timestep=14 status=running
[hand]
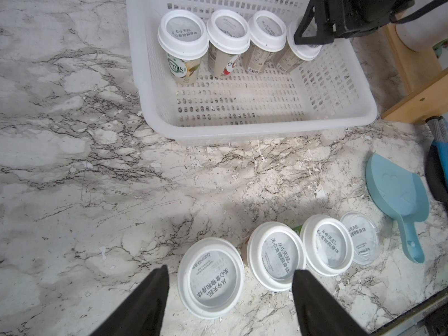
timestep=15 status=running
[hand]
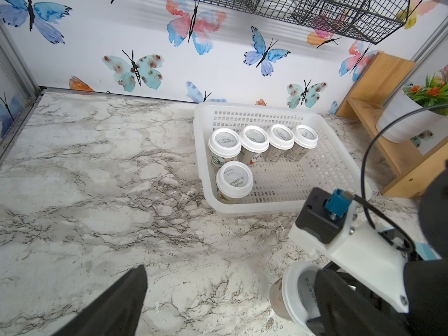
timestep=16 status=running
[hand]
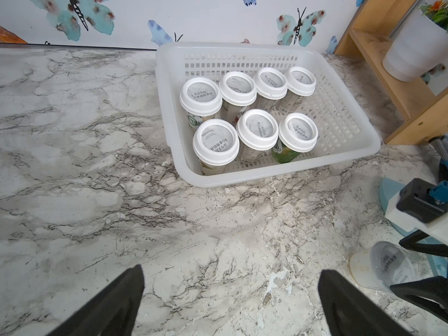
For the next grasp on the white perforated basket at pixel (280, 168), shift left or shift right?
With the gripper as reference, the white perforated basket at pixel (280, 168) sits to the right.
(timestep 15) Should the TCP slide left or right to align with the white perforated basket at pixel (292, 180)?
To bring the tool in line with the white perforated basket at pixel (292, 180), nudge it right.
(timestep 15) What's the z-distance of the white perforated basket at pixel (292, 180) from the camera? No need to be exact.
The z-distance from the camera to the white perforated basket at pixel (292, 180) is 0.49 m.
